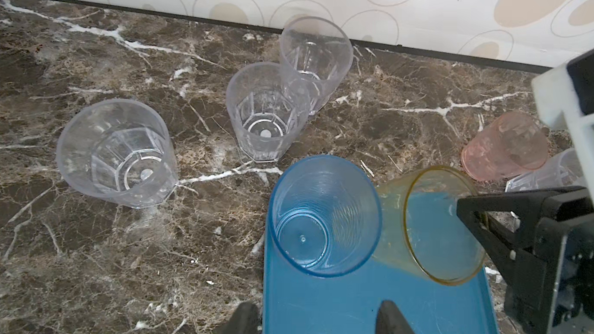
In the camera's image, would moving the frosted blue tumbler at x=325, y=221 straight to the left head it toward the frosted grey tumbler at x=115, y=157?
Yes.

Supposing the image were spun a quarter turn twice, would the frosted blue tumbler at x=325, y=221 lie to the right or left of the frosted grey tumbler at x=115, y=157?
Left.

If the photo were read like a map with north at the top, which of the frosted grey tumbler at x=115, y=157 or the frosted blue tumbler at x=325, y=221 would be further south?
The frosted blue tumbler.

